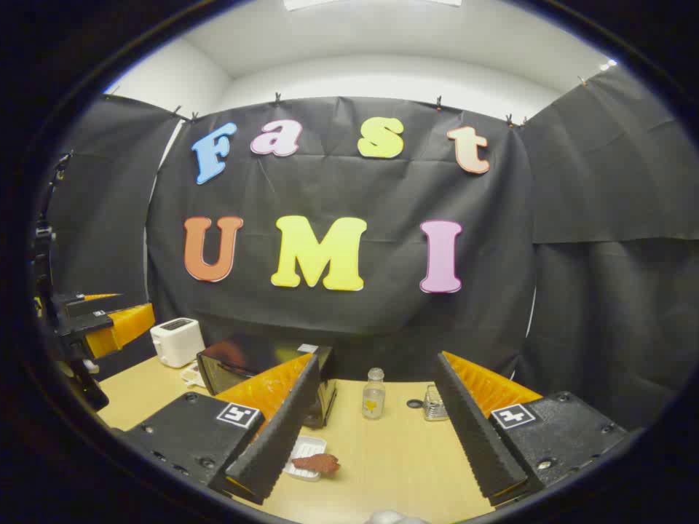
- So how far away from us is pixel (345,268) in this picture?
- About 88.3 centimeters.
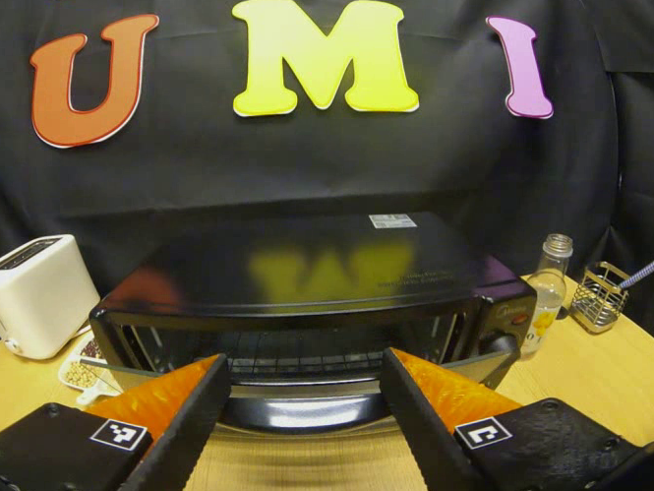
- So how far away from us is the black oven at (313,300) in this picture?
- About 19.1 centimeters.
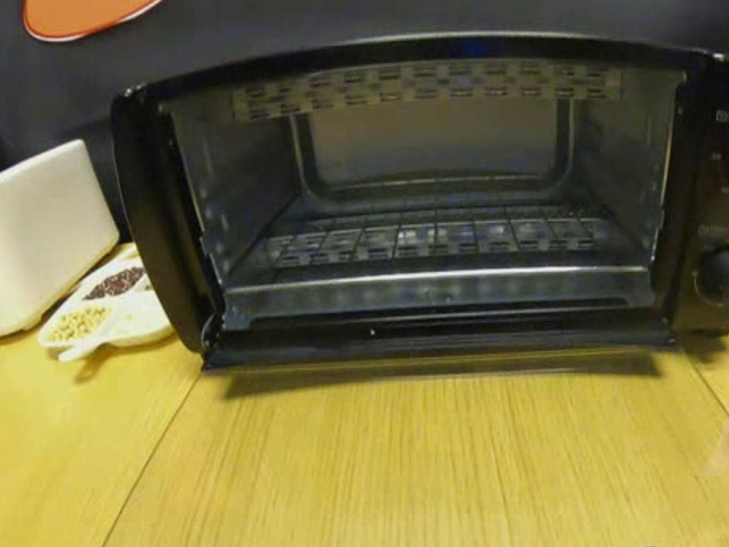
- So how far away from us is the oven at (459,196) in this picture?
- About 40.6 centimeters.
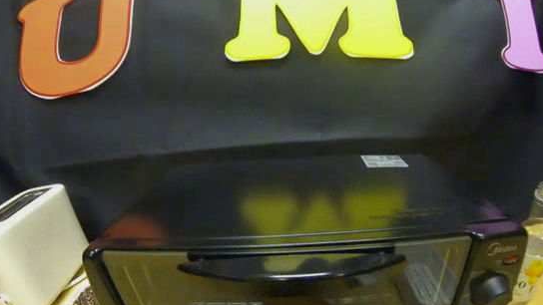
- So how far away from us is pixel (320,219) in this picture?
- About 20.6 centimeters.
